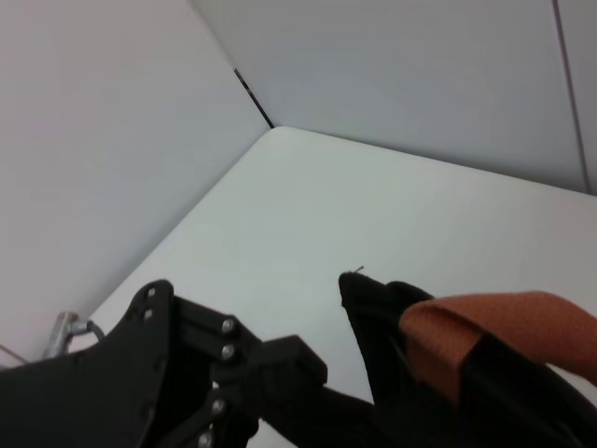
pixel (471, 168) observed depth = 0.52 m
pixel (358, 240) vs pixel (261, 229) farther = Pixel (261, 229)
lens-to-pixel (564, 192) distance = 0.46 m
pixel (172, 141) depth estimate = 0.68 m
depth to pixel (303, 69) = 0.58 m
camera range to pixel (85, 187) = 0.62 m
